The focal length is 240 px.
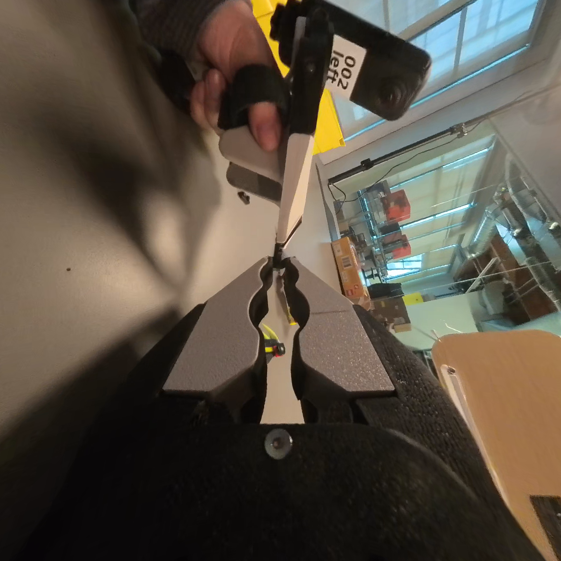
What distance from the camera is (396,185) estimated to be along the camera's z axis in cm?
415.6

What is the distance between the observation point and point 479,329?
4.773m

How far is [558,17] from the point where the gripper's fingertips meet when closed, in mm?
4270

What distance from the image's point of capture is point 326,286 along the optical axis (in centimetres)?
10.6

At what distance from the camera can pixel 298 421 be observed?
22.1cm

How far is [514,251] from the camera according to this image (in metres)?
3.724

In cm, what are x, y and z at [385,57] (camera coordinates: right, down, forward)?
(7.7, -16.2, 17.1)

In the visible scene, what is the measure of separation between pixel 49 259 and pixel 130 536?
93 millimetres

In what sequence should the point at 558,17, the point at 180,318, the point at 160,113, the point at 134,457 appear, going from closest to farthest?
the point at 134,457 → the point at 180,318 → the point at 160,113 → the point at 558,17

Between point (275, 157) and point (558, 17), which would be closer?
point (275, 157)

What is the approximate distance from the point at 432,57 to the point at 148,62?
374.7 centimetres

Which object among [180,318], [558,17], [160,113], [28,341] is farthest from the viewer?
[558,17]

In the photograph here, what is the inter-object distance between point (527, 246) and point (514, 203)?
2.196 ft

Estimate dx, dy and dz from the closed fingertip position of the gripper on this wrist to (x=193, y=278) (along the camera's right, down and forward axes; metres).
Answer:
(-0.055, 0.012, -0.004)

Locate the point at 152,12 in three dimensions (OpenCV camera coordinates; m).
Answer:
(-0.075, -0.156, 0.137)

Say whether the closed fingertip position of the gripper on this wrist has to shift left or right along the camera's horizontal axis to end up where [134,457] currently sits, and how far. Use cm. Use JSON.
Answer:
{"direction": "left", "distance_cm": 3.0}

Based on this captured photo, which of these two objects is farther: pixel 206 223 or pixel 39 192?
pixel 206 223

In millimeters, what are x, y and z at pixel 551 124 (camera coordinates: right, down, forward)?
(2887, -1663, 2510)

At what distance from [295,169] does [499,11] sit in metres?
3.934

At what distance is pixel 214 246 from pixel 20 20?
0.130m

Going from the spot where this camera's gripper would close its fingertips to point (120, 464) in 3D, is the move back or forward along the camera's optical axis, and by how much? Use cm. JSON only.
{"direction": "back", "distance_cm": 10.3}

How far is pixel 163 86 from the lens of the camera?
0.174m

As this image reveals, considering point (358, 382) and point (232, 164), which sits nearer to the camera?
point (358, 382)

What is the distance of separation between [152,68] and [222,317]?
19.6 centimetres

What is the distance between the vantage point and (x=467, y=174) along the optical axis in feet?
13.510

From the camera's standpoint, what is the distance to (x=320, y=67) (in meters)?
0.134

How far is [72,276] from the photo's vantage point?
0.303 feet
